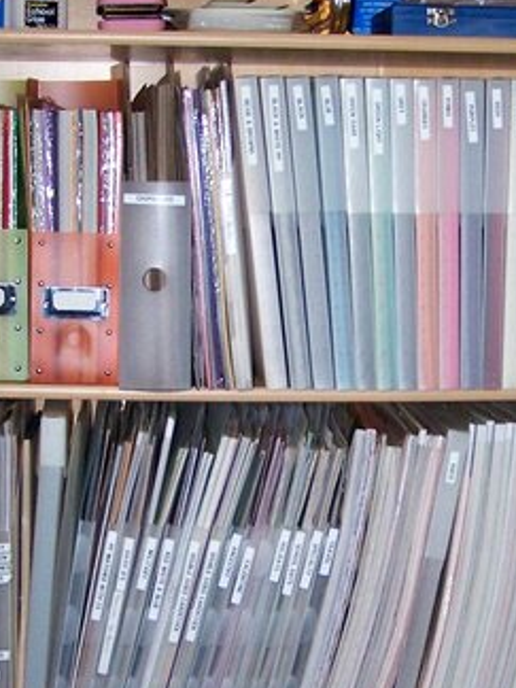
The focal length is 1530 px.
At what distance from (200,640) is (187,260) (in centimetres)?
50

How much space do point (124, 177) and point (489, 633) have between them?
0.77 metres

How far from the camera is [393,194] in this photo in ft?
6.48

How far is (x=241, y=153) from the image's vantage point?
77.1 inches

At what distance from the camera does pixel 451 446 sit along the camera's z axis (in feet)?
6.46

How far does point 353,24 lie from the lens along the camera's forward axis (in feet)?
6.92

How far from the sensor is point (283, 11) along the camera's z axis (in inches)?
79.5

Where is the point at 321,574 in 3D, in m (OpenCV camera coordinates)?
(0.08, 0.30, 1.99)

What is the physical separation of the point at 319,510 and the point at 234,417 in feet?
0.68

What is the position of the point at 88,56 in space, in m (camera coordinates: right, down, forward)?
(-0.24, -0.41, 2.21)

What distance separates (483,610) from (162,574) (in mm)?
429

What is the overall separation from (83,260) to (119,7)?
0.33 m

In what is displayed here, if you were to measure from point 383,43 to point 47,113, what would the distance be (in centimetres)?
43

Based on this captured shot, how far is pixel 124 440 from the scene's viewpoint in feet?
6.52

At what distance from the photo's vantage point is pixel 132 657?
2002mm

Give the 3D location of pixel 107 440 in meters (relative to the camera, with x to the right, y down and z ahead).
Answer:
(-0.20, 0.13, 2.02)

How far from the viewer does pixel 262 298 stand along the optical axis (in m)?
1.97

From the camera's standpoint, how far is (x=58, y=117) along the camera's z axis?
1.99 m
